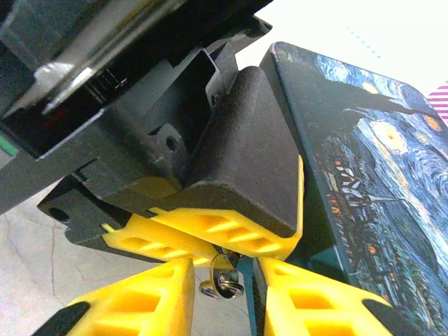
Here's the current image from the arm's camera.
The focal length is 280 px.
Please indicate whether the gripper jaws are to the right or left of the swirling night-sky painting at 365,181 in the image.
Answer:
Left
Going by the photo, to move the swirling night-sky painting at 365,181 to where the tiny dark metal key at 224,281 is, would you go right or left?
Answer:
Left
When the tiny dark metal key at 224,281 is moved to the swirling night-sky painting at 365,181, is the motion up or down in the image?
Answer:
Up
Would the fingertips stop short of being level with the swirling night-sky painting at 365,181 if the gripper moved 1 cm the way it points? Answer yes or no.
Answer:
Yes
